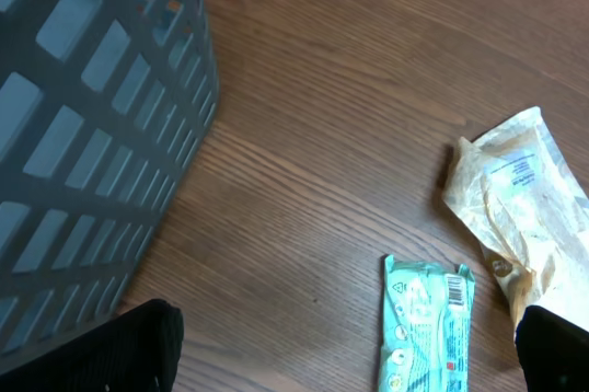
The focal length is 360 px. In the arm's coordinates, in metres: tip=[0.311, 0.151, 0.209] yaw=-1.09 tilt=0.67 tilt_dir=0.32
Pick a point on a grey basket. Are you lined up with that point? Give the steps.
Grey basket: pixel (106, 85)
Where the gripper would land if it went straight down: (313, 285)
Error right in the image ≈ -0.091 m
Error up in the image ≈ 0.085 m
Image right, in the arm's axes = (cos(yaw), sin(yaw)) = (cos(-1.09), sin(-1.09)) = (0.462, -0.887)
Image up, in the arm's axes = (-sin(yaw), cos(yaw)) = (0.887, 0.462)
Move = error right × image right + error up × image up = -0.091 × (0.462, -0.887) + 0.085 × (0.887, 0.462) = (0.033, 0.120) m
Goal = tip + move = (0.311, 0.151) + (0.033, 0.120) = (0.344, 0.271) m
Length of the move = √(0.033² + 0.120²) = 0.124 m
Lined up (within 0.02 m)? 0.124 ≥ 0.02, so no
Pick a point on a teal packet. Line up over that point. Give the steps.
Teal packet: pixel (427, 303)
Where the gripper would land if it went straight down: (313, 285)
Error right in the image ≈ 0.094 m
Error up in the image ≈ -0.014 m
Image right, in the arm's axes = (cos(yaw), sin(yaw)) = (cos(-1.09), sin(-1.09)) = (0.462, -0.887)
Image up, in the arm's axes = (-sin(yaw), cos(yaw)) = (0.887, 0.462)
Move = error right × image right + error up × image up = 0.094 × (0.462, -0.887) + (-0.014) × (0.887, 0.462) = (0.031, -0.090) m
Goal = tip + move = (0.311, 0.151) + (0.031, -0.090) = (0.342, 0.061) m
Length of the move = √(0.031² + (-0.090)²) = 0.095 m
Lined up already (within 0.02 m)? 0.095 ≥ 0.02, so no
